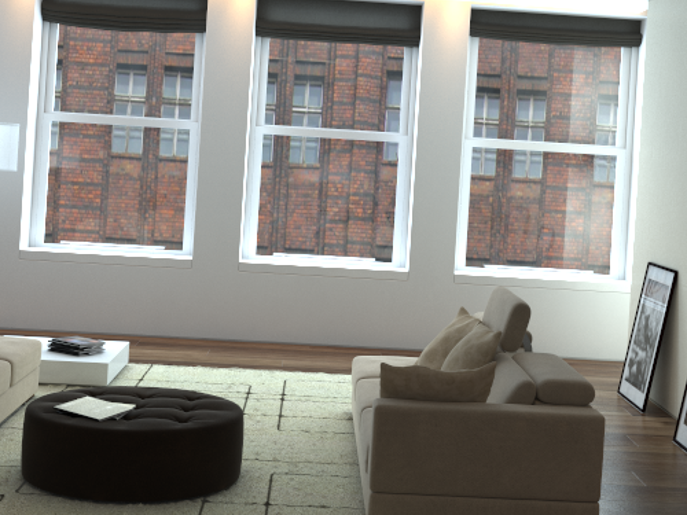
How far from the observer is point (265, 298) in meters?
10.5

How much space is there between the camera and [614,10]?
10.1 metres

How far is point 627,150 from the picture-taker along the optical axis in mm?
10751

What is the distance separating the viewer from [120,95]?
420 inches

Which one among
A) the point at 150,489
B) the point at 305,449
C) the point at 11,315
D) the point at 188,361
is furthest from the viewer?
the point at 11,315

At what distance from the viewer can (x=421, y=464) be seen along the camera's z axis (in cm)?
529

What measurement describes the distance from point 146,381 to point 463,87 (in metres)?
3.81

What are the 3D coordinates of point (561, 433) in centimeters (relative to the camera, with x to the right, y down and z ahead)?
(94, 75, 529)

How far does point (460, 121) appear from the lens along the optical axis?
1037 centimetres

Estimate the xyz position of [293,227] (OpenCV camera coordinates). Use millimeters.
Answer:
(-439, -270, 10754)

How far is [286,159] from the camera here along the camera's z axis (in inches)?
421

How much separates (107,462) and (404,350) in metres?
5.18

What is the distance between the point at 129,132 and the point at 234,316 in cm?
186

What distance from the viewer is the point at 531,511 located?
5311 millimetres

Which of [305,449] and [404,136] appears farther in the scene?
[404,136]

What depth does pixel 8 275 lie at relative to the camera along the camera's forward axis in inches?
410

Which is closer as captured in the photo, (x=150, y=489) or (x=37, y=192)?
(x=150, y=489)

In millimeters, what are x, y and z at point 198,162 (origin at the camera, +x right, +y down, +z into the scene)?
(-1228, -807, 10357)

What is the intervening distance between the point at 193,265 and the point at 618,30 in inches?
168

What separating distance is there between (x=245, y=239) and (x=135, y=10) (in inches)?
86.9

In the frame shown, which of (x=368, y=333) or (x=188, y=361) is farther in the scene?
(x=368, y=333)

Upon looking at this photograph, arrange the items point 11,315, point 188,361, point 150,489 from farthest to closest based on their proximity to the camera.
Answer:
point 11,315 → point 188,361 → point 150,489

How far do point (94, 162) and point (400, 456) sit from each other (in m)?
6.14
